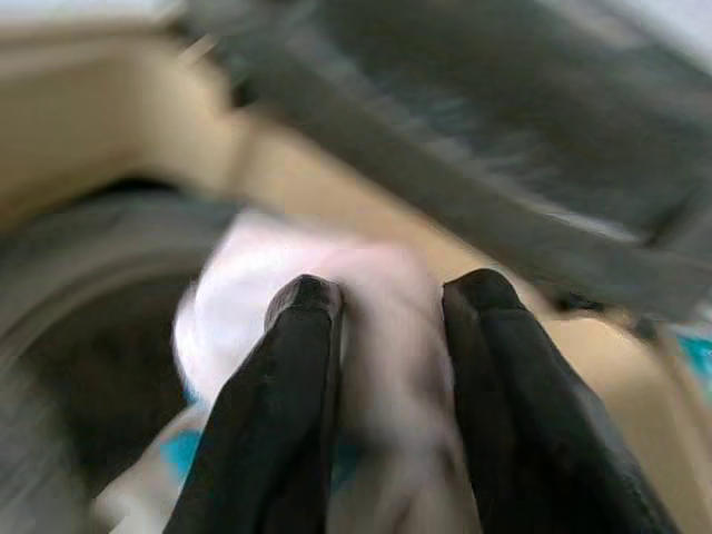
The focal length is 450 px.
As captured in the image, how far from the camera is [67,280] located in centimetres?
32.4

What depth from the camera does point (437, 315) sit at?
0.086 meters

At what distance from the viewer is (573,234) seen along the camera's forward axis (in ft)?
1.101

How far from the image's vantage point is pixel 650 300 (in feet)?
1.110

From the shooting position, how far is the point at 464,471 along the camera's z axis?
0.071 m

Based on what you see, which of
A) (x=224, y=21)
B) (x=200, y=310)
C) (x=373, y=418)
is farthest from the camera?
(x=224, y=21)

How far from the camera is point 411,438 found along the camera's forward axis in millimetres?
72

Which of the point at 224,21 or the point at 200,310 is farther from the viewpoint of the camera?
the point at 224,21

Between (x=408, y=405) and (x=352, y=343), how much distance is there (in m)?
0.016

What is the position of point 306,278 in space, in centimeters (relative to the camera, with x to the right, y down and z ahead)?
(-1.0, 0.4, 8.9)

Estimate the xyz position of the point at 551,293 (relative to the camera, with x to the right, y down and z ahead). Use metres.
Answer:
(0.156, 0.028, 0.357)

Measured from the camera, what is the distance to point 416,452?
0.071 m

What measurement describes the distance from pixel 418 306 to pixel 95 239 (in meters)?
0.331

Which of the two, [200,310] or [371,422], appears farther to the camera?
[200,310]

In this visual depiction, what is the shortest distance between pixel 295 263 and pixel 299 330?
0.131 feet

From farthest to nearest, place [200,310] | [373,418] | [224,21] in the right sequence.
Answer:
[224,21], [200,310], [373,418]

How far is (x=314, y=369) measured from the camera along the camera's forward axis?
63 millimetres

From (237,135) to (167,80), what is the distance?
0.199 feet

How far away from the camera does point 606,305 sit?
0.349m

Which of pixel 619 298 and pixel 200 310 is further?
pixel 619 298

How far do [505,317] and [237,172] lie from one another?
0.315 m

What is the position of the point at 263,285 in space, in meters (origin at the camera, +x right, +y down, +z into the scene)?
(-0.023, 0.007, 0.112)

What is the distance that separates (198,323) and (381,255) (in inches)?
2.38
